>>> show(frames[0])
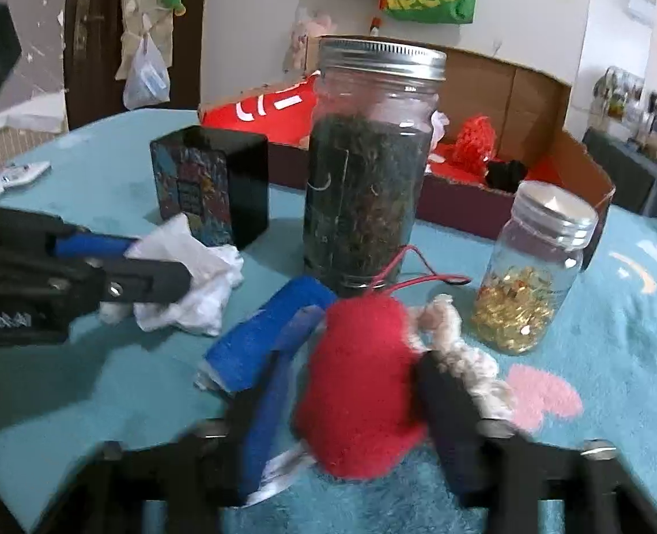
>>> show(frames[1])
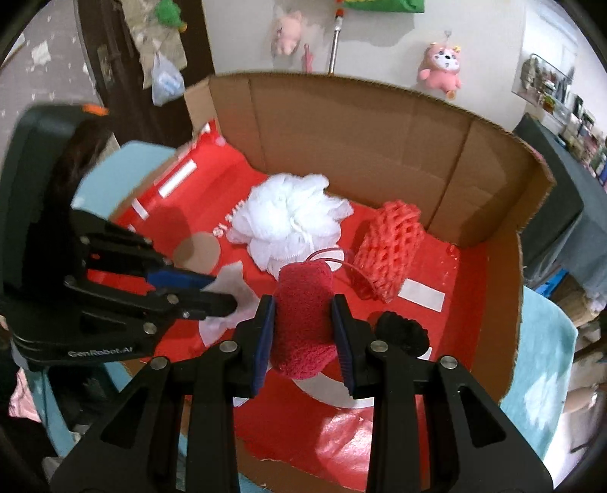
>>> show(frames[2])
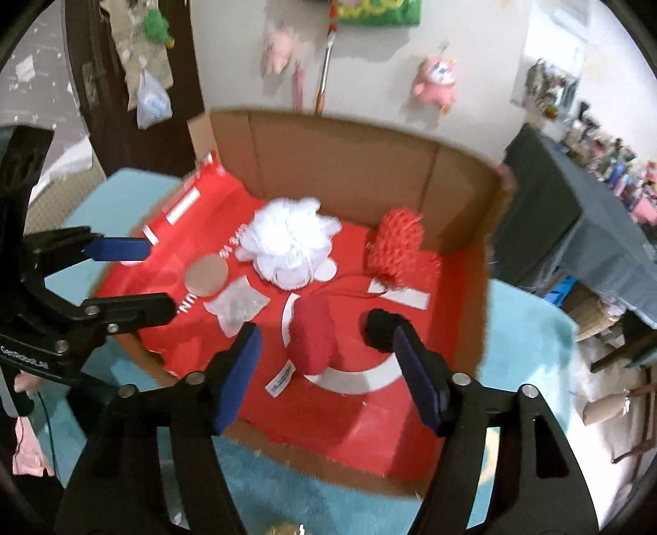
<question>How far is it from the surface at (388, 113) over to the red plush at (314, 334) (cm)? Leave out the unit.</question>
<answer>114.7</answer>
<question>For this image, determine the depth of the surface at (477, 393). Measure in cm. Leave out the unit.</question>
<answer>6.3</answer>
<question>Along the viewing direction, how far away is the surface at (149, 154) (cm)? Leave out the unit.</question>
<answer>111.3</answer>
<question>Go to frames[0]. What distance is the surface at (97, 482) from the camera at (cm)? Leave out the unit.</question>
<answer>5.4</answer>
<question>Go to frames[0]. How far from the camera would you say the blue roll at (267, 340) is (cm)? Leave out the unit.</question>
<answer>14.0</answer>
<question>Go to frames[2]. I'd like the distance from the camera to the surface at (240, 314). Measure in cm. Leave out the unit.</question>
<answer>23.0</answer>
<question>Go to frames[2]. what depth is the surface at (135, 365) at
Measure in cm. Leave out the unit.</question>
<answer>20.2</answer>
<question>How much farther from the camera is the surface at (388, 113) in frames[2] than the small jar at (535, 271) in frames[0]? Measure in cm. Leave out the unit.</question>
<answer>87.4</answer>
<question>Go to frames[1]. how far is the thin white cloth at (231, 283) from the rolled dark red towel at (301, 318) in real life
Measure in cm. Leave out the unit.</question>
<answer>7.6</answer>
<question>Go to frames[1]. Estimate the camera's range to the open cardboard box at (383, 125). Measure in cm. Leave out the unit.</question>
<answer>17.2</answer>
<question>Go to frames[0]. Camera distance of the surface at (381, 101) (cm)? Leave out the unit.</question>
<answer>12.8</answer>
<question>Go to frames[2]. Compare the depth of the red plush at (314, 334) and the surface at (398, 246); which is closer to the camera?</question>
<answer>red plush at (314, 334)</answer>
